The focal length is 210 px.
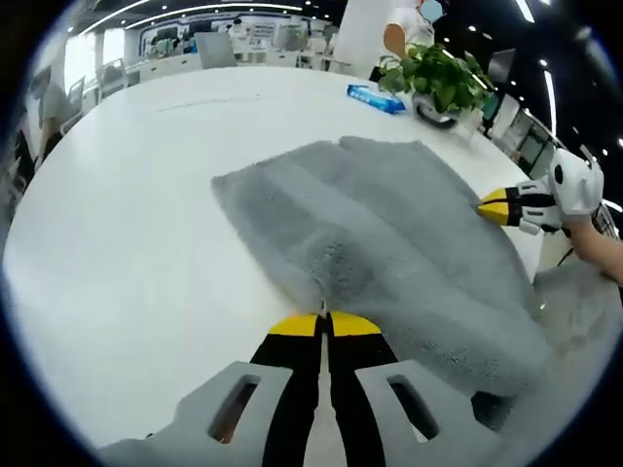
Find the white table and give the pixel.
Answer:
(127,214)

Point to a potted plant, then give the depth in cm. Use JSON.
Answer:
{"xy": [438, 78], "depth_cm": 41.7}

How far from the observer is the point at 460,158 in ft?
1.361

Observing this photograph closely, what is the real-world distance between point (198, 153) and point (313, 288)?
0.680ft

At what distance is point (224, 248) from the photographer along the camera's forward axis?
0.139m

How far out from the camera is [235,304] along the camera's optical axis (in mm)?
116

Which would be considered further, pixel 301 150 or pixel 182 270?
pixel 301 150

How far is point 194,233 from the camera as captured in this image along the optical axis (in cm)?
14.0

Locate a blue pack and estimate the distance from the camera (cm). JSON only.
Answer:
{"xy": [375, 97], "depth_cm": 48.6}

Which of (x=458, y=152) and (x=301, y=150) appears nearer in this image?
(x=301, y=150)

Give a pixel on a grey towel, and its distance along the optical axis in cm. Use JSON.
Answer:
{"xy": [389, 233], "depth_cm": 16.0}

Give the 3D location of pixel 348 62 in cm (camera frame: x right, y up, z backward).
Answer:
(47.0, 266.1, -253.2)

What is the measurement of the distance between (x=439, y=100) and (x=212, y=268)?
66.8cm

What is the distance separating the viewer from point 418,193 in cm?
21.2

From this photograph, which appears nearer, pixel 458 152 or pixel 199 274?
pixel 199 274

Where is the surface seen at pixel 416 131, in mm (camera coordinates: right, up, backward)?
(240, 238, -436)

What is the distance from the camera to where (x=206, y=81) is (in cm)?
46.8

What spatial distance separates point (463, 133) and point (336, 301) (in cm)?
76.9

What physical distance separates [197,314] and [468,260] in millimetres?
238

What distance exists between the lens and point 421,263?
147 millimetres

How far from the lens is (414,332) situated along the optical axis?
0.359ft
